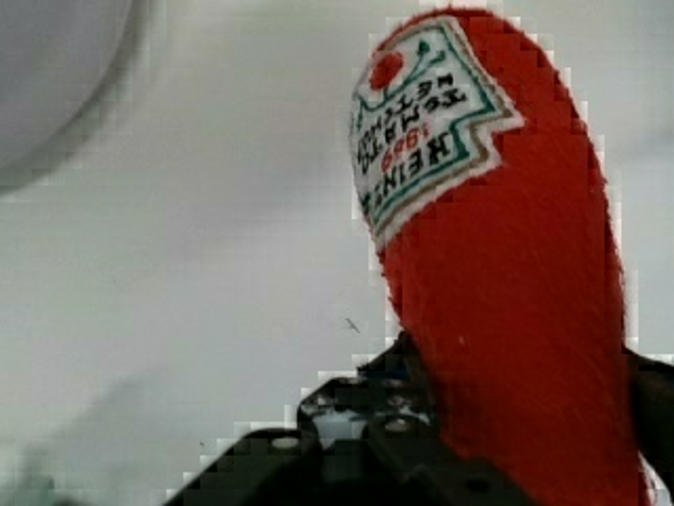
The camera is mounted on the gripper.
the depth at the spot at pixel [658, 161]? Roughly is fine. It's about 32 centimeters away.
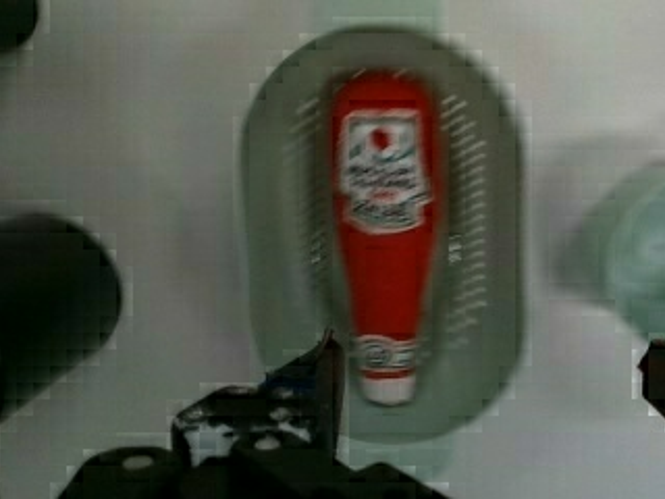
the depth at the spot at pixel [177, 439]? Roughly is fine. It's about 11 centimeters away.
